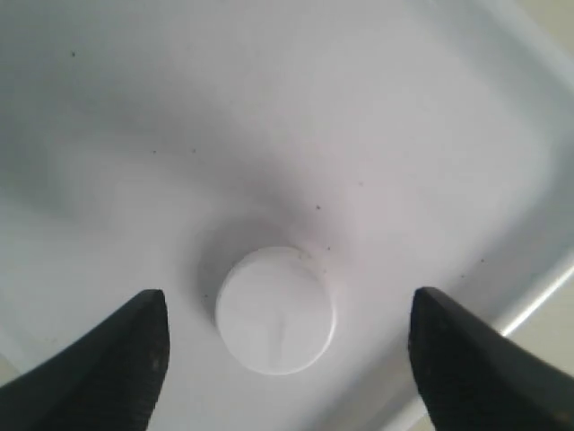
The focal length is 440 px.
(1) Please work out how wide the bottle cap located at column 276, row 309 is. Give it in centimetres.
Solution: I'd say 4.1 centimetres.
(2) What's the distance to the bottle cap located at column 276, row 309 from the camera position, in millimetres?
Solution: I'd say 155 millimetres.
